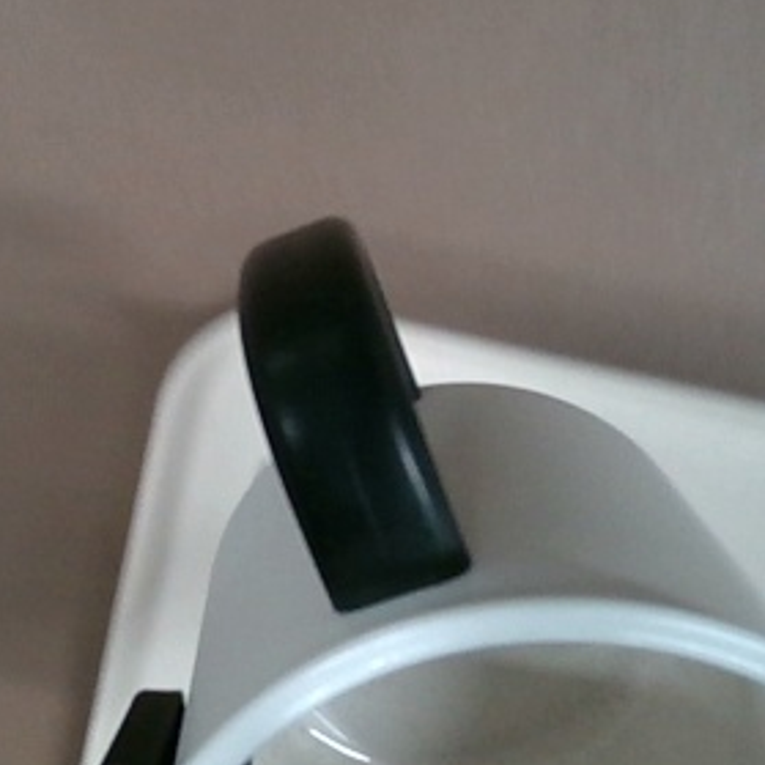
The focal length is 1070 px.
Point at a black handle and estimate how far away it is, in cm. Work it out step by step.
Position in the image: (346, 409)
Edge pixels: (283, 235), (403, 594)
Size in the image = sqrt((403 - 283)^2 + (594 - 235)^2) = 379 px
Real size ≈ 4.3 cm
Distance from the camera = focal length * real size / size in the image = 1070 * 4.3 / 379 = 12.1 cm
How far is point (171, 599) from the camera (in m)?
0.286
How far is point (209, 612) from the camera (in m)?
0.159
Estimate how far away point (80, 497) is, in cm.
28.3
